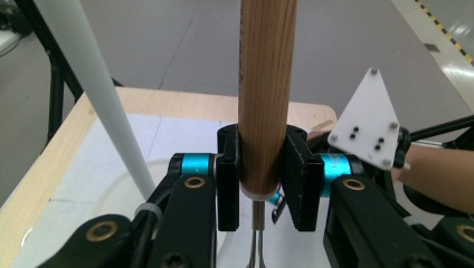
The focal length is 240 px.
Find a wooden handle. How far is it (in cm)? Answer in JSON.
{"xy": [267, 15], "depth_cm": 7.6}
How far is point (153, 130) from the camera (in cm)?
47.8
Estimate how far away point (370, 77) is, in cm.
21.5
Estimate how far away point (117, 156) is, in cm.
43.6
